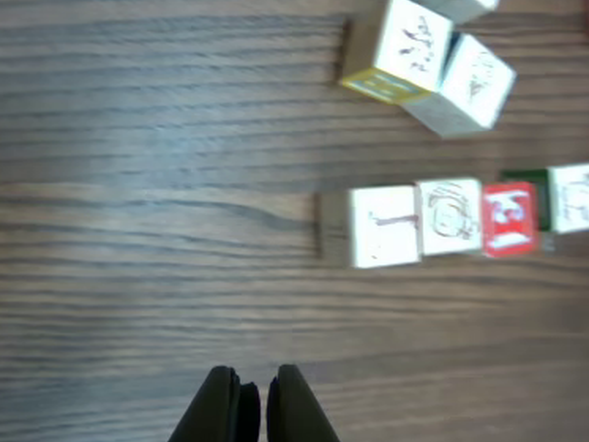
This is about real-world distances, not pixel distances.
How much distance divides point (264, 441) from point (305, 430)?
166mm

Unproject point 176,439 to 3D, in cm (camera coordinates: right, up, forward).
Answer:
(-1.6, -2.8, 6.6)

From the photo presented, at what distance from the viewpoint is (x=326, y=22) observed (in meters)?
0.22

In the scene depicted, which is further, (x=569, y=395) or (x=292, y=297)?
(x=569, y=395)

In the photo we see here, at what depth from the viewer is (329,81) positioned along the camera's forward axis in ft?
0.73

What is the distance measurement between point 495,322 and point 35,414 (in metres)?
0.21

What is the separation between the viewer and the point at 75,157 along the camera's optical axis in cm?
18.0

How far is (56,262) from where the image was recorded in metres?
0.18

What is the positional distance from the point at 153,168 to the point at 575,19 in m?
0.24

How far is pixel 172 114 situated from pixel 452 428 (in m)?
0.20

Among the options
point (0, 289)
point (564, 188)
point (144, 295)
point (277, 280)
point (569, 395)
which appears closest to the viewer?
point (0, 289)

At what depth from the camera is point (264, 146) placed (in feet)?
0.69

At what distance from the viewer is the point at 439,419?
25.7 centimetres

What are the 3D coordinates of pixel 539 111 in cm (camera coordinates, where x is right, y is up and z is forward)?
(12.5, 5.7, 27.6)

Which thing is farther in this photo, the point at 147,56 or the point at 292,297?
the point at 292,297

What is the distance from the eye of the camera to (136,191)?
0.623 ft

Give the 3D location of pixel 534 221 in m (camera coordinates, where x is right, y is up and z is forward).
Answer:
(0.108, 0.000, 0.245)

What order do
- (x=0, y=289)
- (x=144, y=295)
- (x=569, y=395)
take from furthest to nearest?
(x=569, y=395) → (x=144, y=295) → (x=0, y=289)

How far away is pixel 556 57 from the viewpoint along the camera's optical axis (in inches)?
11.02

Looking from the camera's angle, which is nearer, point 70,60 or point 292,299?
point 70,60

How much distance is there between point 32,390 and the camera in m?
0.18

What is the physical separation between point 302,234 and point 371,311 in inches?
1.97

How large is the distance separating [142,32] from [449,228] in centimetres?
14.3
